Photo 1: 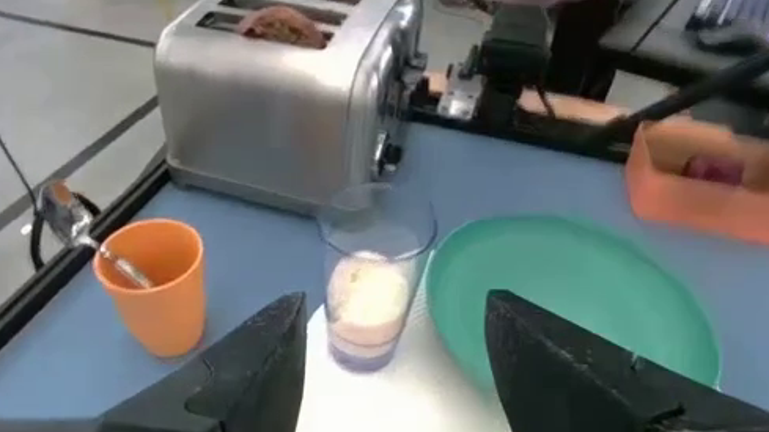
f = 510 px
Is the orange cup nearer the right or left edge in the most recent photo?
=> Left.
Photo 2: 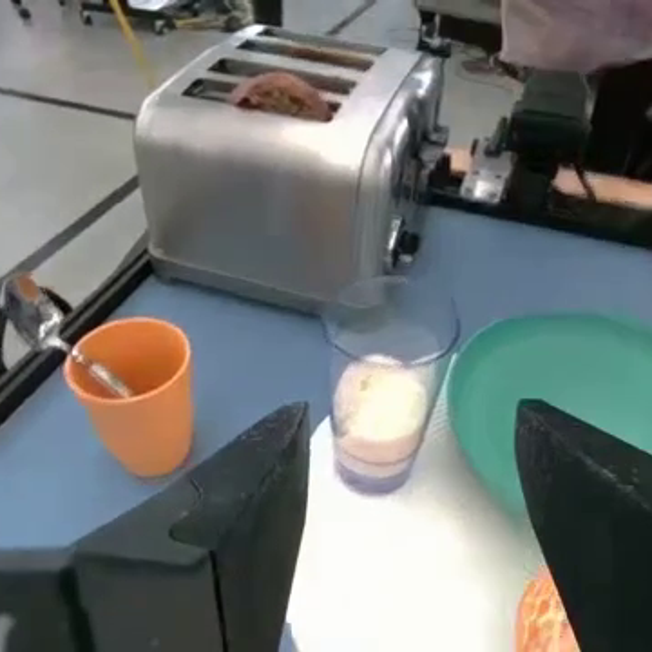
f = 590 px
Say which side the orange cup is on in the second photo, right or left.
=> Left.
